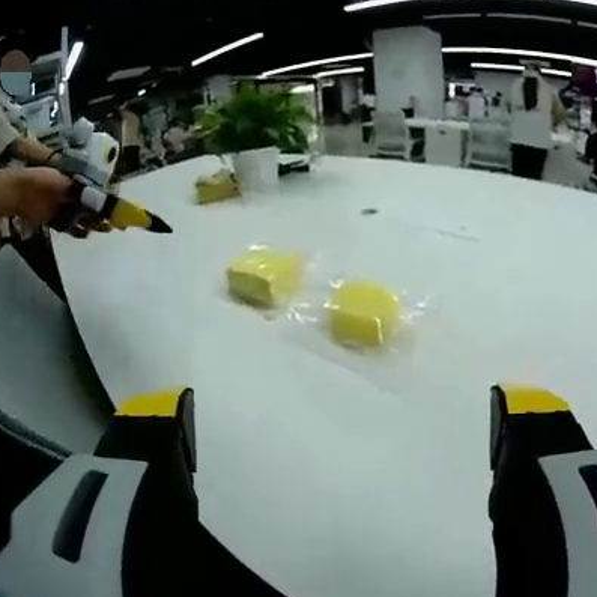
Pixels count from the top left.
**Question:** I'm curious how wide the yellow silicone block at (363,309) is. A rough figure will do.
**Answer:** 7 cm

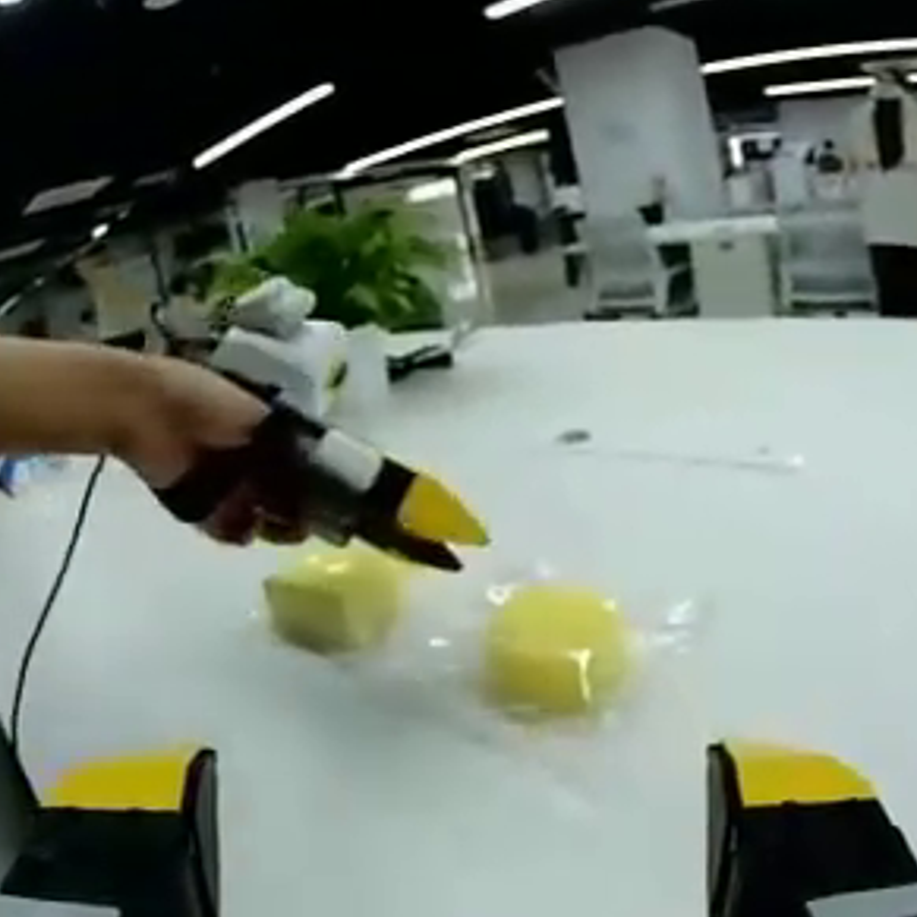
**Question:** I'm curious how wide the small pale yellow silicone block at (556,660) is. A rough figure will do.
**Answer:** 8 cm

